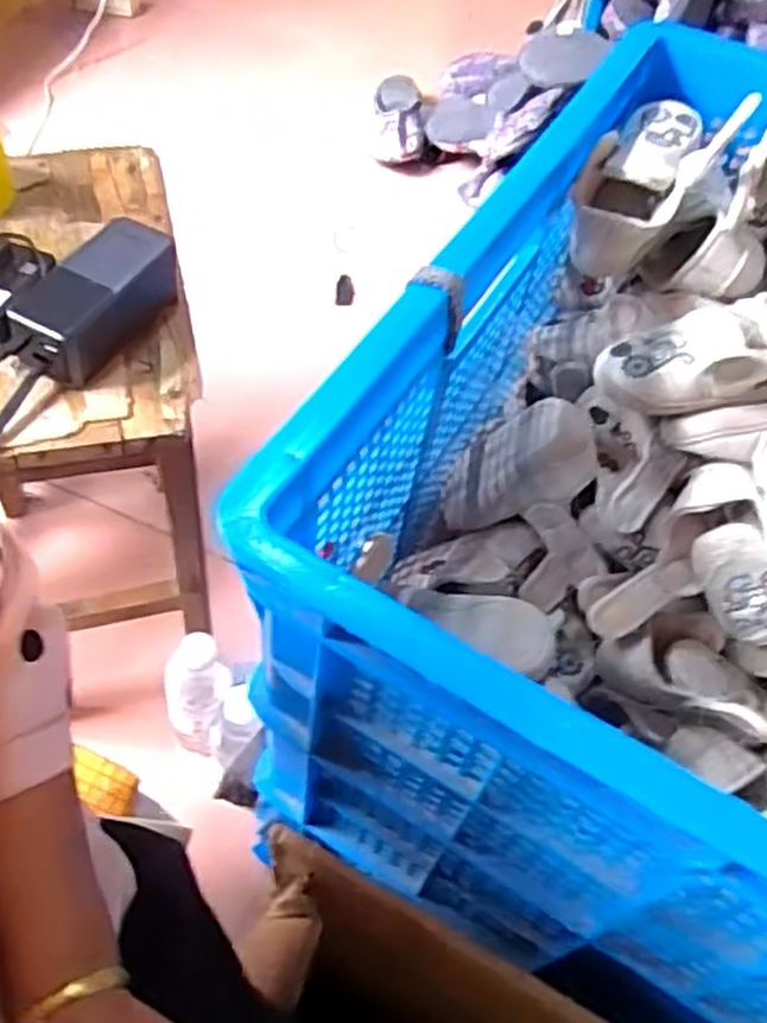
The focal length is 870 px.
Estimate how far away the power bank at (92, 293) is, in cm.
61.0
